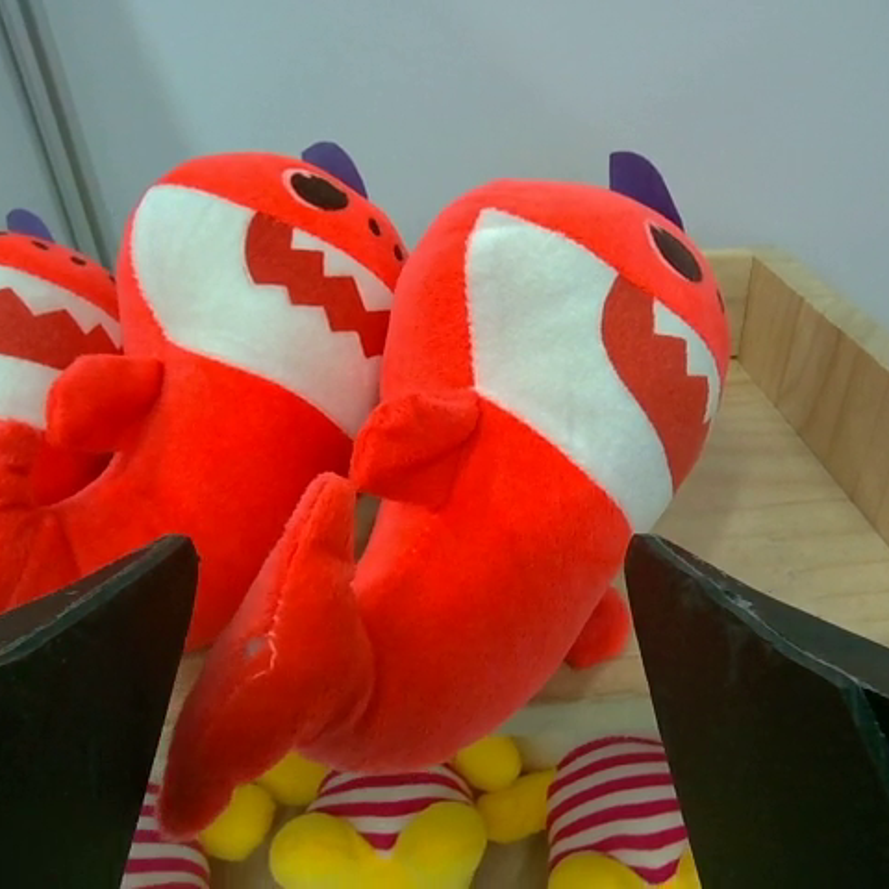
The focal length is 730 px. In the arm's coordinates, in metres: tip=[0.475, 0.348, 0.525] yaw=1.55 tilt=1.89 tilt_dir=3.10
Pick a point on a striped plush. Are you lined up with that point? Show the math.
Striped plush: at (610, 797)
Where the gripper would land if lowered straight down: (412, 612)
Offset right in the picture ≈ 0.081 m
Offset up in the picture ≈ 0.078 m, ignoring height (the point only appears below the landing spot because of the viewpoint)
Picture right, in the arm's axes = (cos(yaw), sin(yaw)) = (cos(1.55), sin(1.55)) = (0.021, 1.000)
Picture up, in the arm's axes = (-sin(yaw), cos(yaw)) = (-1.000, 0.021)
Move = offset right × picture right + offset up × picture up = 0.081 × (0.021, 1.000) + 0.078 × (-1.000, 0.021) = (-0.076, 0.083) m
Goal = tip + move = (0.475, 0.348) + (-0.076, 0.083) = (0.399, 0.431) m
Distance to move = √((-0.076)² + 0.083²) = 0.113 m
Lined up (within 0.02 m)? 0.113 ≥ 0.02, so no
